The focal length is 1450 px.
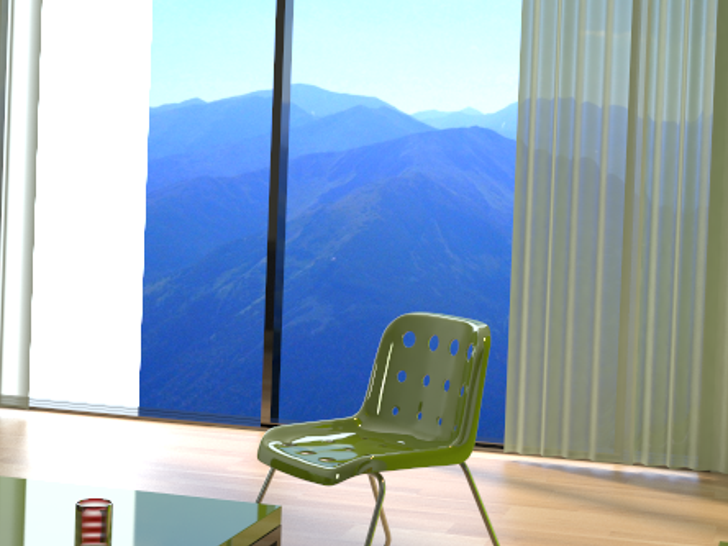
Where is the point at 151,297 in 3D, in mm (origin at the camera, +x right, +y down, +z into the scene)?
(-1777, 200, 12293)

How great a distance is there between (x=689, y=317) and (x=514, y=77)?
6.72 meters

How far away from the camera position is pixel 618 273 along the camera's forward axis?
5683mm

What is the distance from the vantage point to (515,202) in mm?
5782

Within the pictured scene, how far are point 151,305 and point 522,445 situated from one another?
6.92m

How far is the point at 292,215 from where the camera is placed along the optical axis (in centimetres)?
1245

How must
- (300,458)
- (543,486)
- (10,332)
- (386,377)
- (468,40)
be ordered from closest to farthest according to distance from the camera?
(300,458) < (386,377) < (543,486) < (10,332) < (468,40)

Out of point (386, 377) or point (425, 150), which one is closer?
point (386, 377)

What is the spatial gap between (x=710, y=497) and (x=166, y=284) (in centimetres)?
764

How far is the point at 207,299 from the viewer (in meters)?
12.4

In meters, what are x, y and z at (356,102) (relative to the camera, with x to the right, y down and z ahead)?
(-0.06, -1.46, 12.35)

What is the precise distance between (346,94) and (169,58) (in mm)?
1520

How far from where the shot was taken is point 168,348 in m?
12.4

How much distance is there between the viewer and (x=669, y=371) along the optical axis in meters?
5.68

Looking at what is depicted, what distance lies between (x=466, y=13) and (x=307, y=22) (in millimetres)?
1359

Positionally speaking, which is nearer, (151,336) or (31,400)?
(31,400)

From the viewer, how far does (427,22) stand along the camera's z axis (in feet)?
40.1

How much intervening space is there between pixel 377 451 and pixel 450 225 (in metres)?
8.47

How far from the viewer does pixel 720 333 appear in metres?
5.61

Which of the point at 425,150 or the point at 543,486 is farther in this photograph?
the point at 425,150

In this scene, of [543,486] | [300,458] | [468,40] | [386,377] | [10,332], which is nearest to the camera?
[300,458]

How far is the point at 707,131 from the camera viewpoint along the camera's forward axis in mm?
5541

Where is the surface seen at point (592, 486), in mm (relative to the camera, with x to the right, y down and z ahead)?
(851, 790, 5436)
